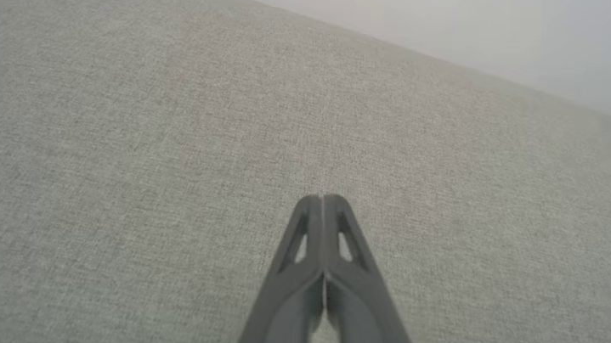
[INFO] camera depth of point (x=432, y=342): 19.3 centimeters
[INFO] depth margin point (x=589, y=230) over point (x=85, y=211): 7.0 centimeters
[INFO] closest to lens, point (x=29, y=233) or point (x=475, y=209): point (x=29, y=233)
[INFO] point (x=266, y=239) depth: 20.8 centimeters
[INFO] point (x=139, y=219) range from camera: 20.1 centimeters
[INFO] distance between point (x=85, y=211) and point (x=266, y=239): 8.4 centimeters
